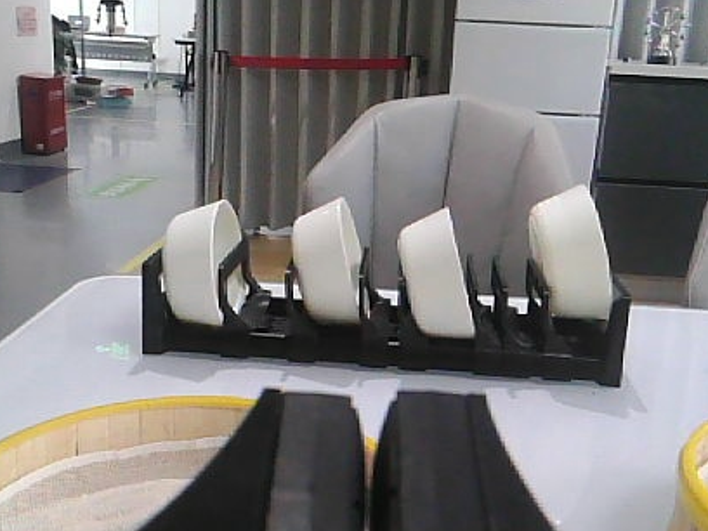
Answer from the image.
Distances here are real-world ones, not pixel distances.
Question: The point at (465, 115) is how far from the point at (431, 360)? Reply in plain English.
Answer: My estimate is 935 millimetres.

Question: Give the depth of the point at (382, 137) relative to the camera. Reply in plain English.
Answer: That's 1578 millimetres.

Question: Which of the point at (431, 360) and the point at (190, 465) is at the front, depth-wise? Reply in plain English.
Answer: The point at (190, 465) is closest.

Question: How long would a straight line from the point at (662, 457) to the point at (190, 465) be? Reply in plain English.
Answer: Straight line: 324 millimetres.

